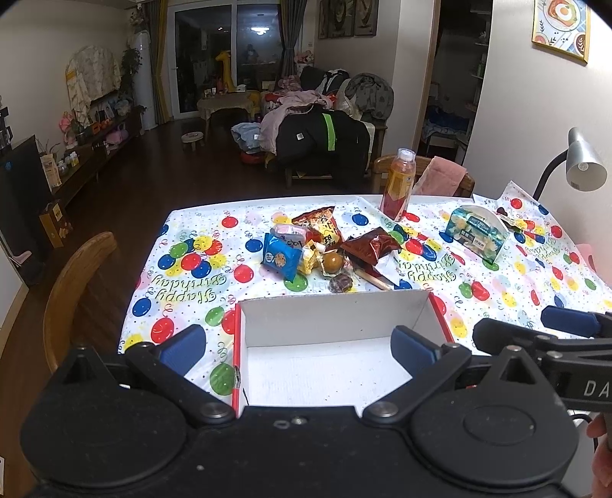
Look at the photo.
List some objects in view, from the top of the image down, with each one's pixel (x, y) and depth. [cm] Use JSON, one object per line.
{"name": "pink cloth", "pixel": [291, 83], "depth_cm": 387.2}
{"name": "pink cloth", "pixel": [294, 102], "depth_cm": 199.3}
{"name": "wooden chair", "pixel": [381, 166], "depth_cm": 102.1}
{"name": "plastic drink bottle", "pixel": [402, 173], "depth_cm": 62.9}
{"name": "pink cloth", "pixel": [442, 176], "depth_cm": 101.8}
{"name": "dark red snack bag", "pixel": [322, 220], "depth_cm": 59.1}
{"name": "green tissue pack", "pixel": [478, 229], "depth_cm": 59.5}
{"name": "dark red snack bag", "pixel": [376, 243], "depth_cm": 52.1}
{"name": "blue snack packet", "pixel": [277, 255], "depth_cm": 52.9}
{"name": "brown round candy", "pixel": [332, 262], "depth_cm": 54.9}
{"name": "wooden chair", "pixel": [87, 302], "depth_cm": 55.1}
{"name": "white cardboard box", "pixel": [307, 350], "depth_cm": 42.9}

